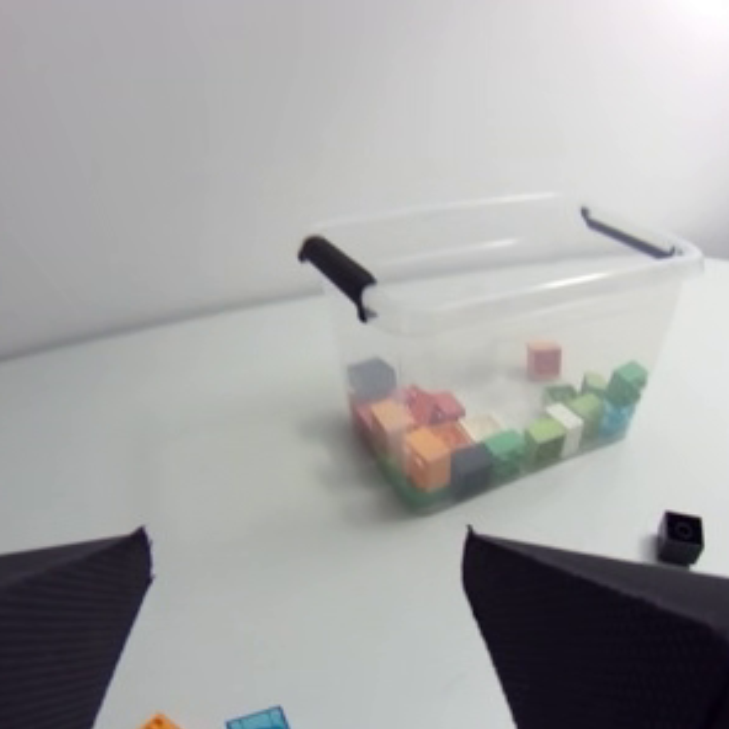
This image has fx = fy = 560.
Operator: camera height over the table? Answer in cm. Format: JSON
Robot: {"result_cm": 30.4}
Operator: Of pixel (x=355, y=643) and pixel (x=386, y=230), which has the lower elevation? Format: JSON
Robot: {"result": "pixel (x=355, y=643)"}
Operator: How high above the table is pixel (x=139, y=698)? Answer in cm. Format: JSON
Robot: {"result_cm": 0.0}
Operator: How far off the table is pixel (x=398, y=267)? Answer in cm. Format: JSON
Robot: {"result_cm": 13.4}
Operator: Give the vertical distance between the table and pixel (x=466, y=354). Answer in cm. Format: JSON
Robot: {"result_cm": 13.7}
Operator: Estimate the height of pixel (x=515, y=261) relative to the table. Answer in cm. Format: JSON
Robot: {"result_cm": 12.0}
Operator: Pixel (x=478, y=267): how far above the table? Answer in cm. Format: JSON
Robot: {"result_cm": 12.0}
